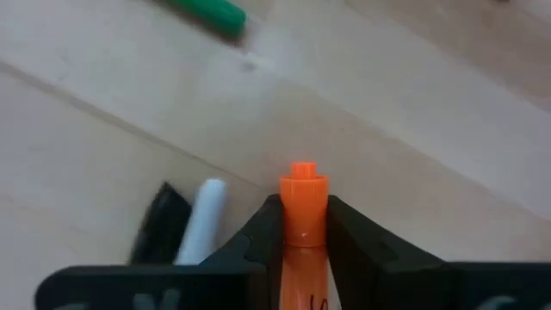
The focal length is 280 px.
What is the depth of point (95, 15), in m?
0.105
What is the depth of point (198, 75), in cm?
10.9
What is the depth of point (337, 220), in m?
0.084
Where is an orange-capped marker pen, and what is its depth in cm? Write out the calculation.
Position in the image: (303, 186)
Edge pixels: (303, 163), (303, 246)
Span in the image = 246 - 163 = 83 px
Real span ~ 2.9 cm
Distance from the camera = focal length * real span / span in the image = 280 * 2.9 / 83 = 9.8 cm
